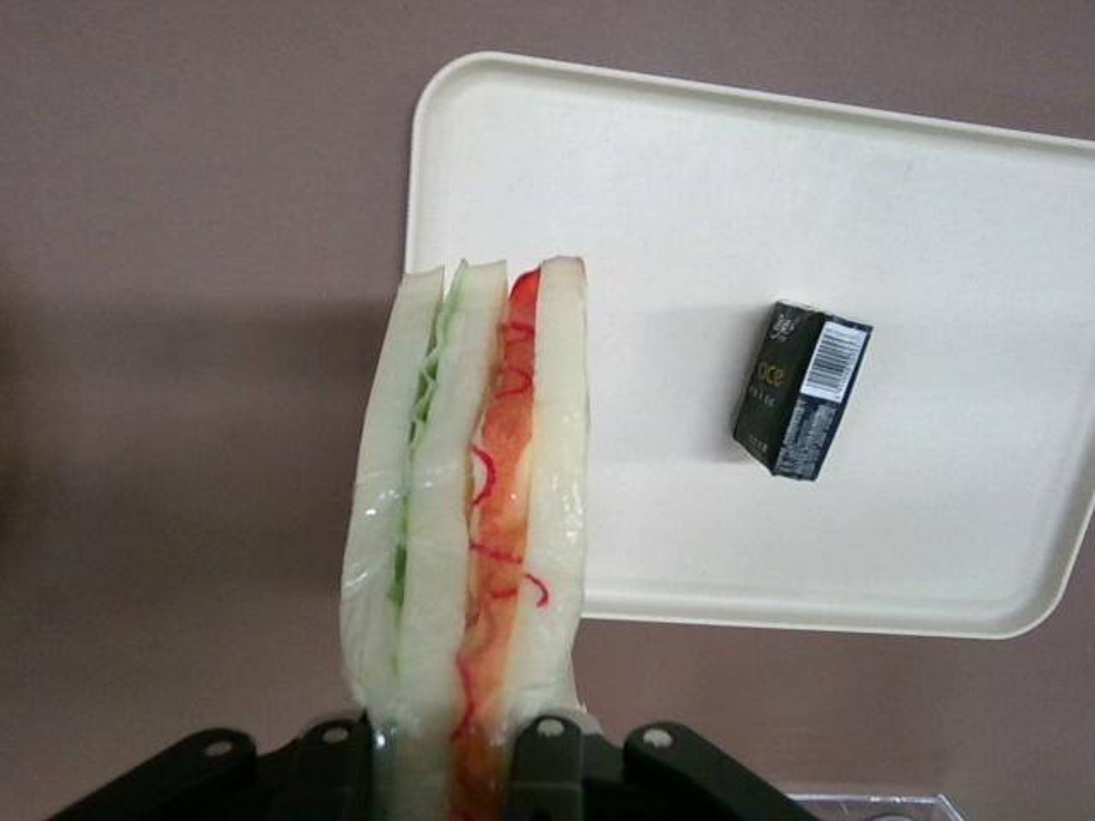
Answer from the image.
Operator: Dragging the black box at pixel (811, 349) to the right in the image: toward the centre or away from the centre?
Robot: Away from the centre
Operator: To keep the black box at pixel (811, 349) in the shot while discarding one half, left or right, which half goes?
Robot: Left
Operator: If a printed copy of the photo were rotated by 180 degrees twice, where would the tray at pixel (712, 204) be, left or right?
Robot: Right
